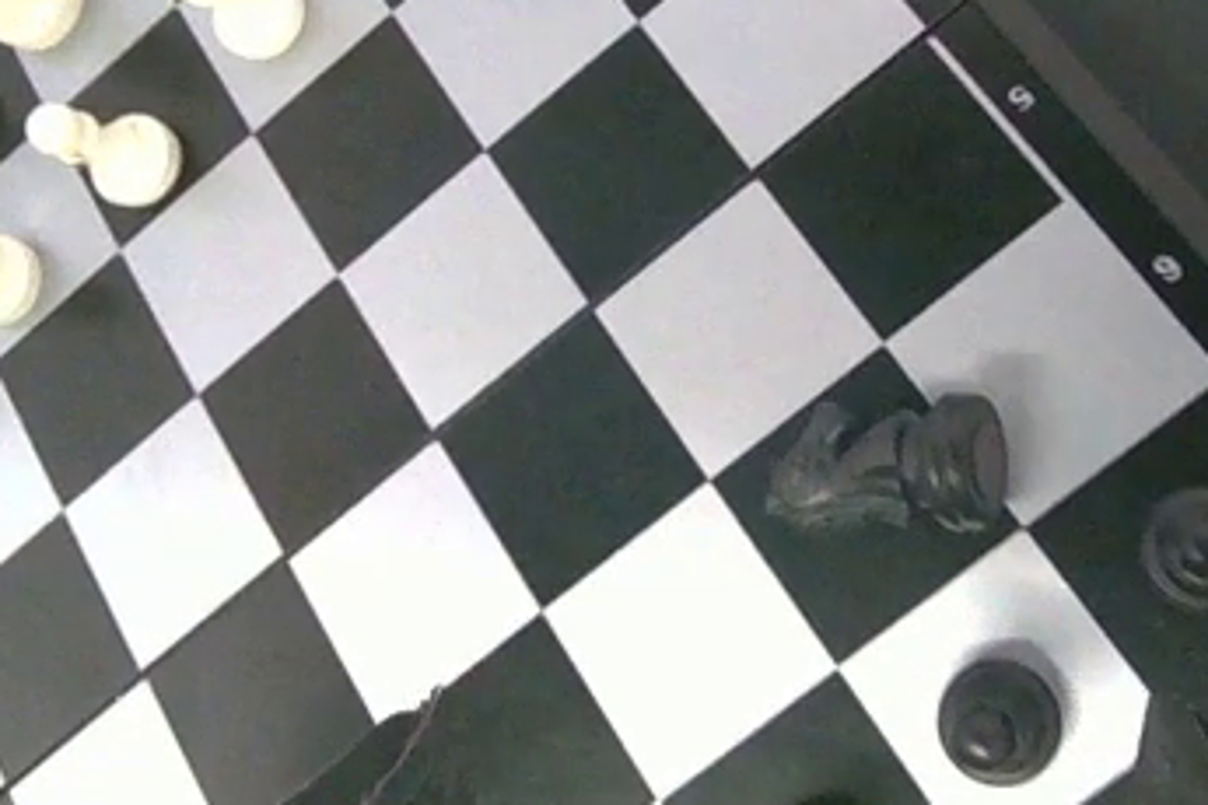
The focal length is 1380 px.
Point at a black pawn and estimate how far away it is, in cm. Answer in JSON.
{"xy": [1003, 708], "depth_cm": 16.9}
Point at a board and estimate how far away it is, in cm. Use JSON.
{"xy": [677, 141], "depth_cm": 20.6}
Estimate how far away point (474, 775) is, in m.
0.197
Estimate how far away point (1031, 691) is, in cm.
17.1
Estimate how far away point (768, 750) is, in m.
0.185
